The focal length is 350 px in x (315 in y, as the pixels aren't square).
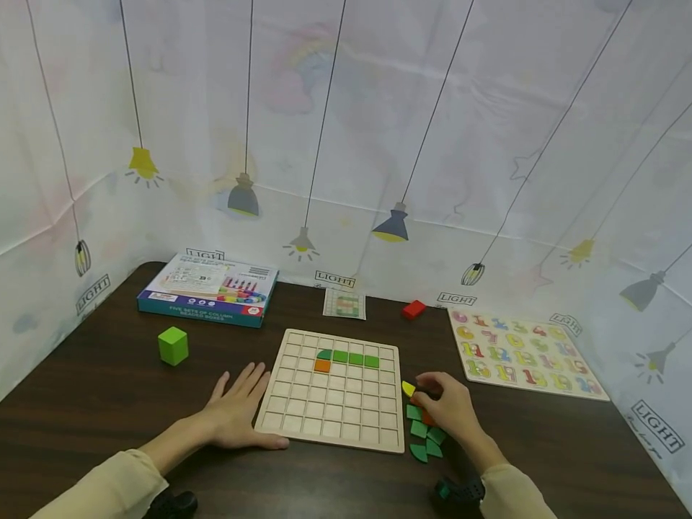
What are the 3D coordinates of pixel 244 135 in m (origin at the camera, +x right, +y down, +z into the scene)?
(-0.179, -0.242, 0.636)

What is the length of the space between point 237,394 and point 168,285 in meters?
0.30

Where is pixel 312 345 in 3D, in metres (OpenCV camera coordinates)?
(-0.062, 0.181, 0.674)

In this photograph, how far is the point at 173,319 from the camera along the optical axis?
2.265 feet

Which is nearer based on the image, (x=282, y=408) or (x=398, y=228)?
(x=282, y=408)

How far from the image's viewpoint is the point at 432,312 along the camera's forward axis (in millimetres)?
821

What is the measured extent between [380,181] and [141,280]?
0.55m

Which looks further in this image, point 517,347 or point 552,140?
point 517,347

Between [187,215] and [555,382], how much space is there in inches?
32.99

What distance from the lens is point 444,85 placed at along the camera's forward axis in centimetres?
54.1

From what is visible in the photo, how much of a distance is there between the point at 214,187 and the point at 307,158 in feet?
0.68

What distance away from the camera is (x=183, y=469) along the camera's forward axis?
46.7 cm

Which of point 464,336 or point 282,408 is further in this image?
point 464,336

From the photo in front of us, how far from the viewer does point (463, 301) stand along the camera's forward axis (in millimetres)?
819

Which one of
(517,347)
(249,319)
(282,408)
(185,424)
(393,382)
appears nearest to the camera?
(185,424)

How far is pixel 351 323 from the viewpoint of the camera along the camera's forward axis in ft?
2.45

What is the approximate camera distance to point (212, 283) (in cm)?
74.8

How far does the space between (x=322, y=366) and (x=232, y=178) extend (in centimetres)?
42.7

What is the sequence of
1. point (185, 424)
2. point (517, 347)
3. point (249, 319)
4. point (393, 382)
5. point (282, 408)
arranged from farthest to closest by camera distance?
point (517, 347) > point (249, 319) > point (393, 382) > point (282, 408) > point (185, 424)

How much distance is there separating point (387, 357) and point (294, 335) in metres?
0.18

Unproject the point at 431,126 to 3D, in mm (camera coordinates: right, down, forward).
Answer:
(141, -244, 580)

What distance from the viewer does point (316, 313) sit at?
2.497ft

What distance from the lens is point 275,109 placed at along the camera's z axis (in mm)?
590
